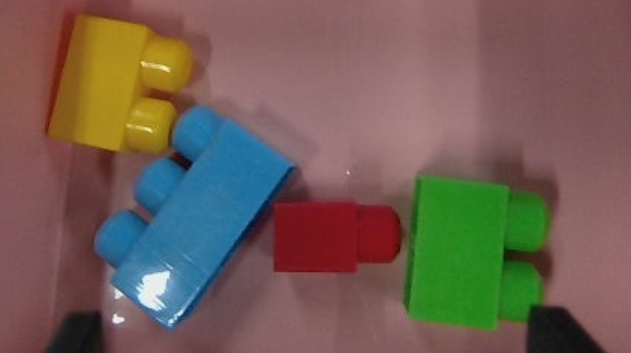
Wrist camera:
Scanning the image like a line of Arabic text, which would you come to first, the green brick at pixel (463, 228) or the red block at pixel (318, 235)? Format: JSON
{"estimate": "the green brick"}
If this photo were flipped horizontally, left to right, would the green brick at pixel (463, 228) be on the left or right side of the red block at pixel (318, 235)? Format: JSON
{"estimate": "left"}
